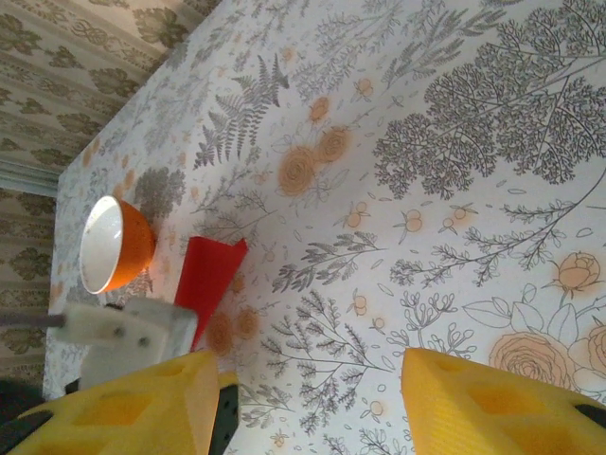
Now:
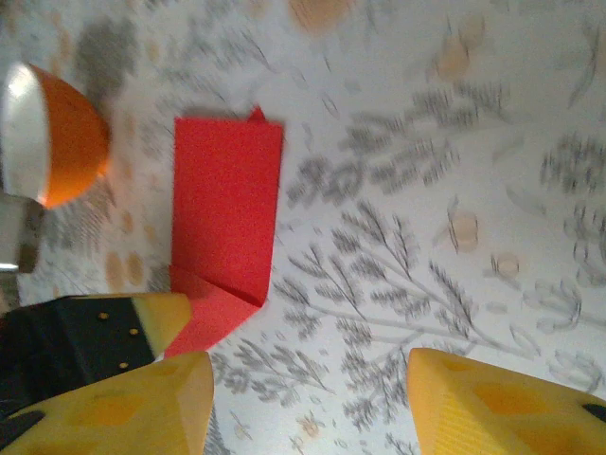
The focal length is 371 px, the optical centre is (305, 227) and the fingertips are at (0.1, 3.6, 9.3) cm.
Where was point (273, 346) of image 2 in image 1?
[258, 385]
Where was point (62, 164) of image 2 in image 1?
[125, 261]
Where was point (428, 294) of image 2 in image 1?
[344, 341]
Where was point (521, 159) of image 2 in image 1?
[382, 268]
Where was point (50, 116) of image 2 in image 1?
[123, 228]
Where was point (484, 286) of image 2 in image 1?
[370, 335]
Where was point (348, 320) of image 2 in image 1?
[304, 361]
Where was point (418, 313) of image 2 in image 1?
[340, 352]
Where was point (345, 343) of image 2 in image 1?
[301, 376]
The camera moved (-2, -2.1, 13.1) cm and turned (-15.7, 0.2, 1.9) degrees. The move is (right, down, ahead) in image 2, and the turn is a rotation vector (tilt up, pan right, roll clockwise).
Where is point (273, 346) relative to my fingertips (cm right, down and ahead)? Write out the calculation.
Same point in image 1: (258, 385)
Lens distortion: small
Without the rotation = (258, 385) rotated by (15.7, -0.2, -1.9) degrees = (263, 276)
Parallax in y = 276 - 346 = -70 px
Pixels from centre = 276 - 227 = 49 px
Depth = (focal length * move down - pixels from centre * move ahead) / parallax = (371 * (-2.1) - 49 * 13.1) / (-70) = (-779.1 - 641.9) / (-70) = -1421 / (-70) = 20.3 cm
Right of the camera = (x - centre x) * depth / focal length = (273 - 305) * 20.3 / 371 = -1.8 cm
Down from the camera = (y - centre y) * depth / focal length = (346 - 227) * 20.3 / 371 = 6.5 cm
From the fingertips = (right, down, depth) - fingertips = (-1.8, 6.5, 20.3) - (0.1, 3.6, 9.3) = (-1.9, 2.9, 11.0) cm
Between the fingers? no
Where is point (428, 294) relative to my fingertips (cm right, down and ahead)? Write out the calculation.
Same point in image 1: (344, 341)
Lens distortion: small
Without the rotation = (344, 341) rotated by (15.7, -0.2, -1.9) degrees = (343, 235)
Parallax in x = 343 - 428 = -85 px
Pixels from centre = 343 - 305 = 38 px
Depth = (focal length * move right - pixels from centre * move ahead) / parallax = (371 * (-2) - 38 * 13.1) / (-85) = (-742 - 497.8) / (-85) = -1239.8 / (-85) = 14.6 cm
Right of the camera = (x - centre x) * depth / focal length = (428 - 305) * 14.6 / 371 = 4.8 cm
Down from the camera = (y - centre y) * depth / focal length = (294 - 227) * 14.6 / 371 = 2.6 cm
From the fingertips = (right, down, depth) - fingertips = (4.8, 2.6, 14.6) - (0.1, 3.6, 9.3) = (4.7, -1.0, 5.3) cm
Between the fingers? no
